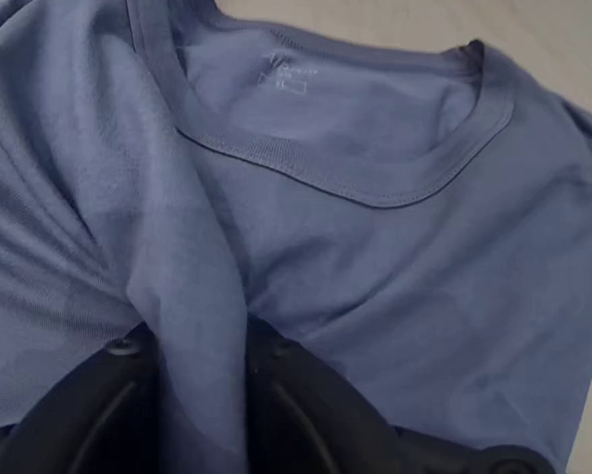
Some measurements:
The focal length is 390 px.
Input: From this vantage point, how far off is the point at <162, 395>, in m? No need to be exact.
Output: 0.11 metres.
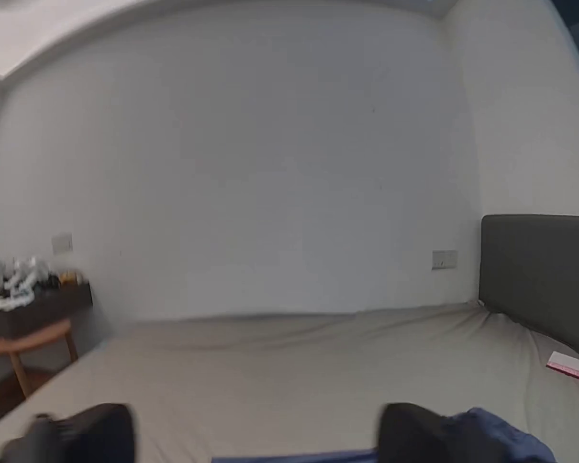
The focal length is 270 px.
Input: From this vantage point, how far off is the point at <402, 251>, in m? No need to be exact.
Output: 1.34 metres.
